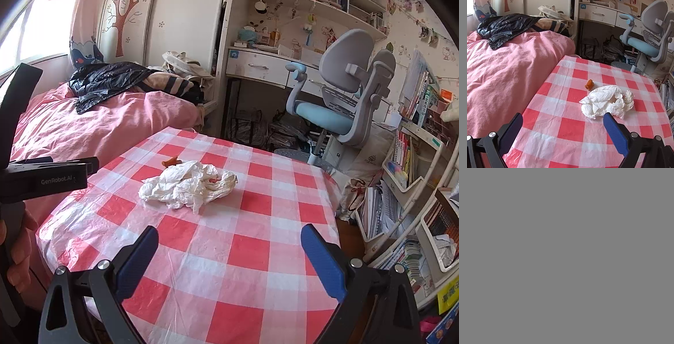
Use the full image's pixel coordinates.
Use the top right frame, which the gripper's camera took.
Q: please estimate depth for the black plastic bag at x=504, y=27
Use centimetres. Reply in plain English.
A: Relative to the camera, the black plastic bag at x=504, y=27 sits at a depth of 52.0 centimetres.
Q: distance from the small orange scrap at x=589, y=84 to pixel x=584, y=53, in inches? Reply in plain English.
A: In the real scene, the small orange scrap at x=589, y=84 and pixel x=584, y=53 are separated by 46.0 inches, point to point.
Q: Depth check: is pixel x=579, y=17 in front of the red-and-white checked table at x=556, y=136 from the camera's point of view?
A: No.
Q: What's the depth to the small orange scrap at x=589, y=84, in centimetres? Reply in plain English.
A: The camera sees the small orange scrap at x=589, y=84 at a depth of 31.4 centimetres.
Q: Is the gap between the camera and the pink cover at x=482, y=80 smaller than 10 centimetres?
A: No.
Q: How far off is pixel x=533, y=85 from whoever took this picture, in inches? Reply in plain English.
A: The range from the camera to pixel x=533, y=85 is 11.3 inches.
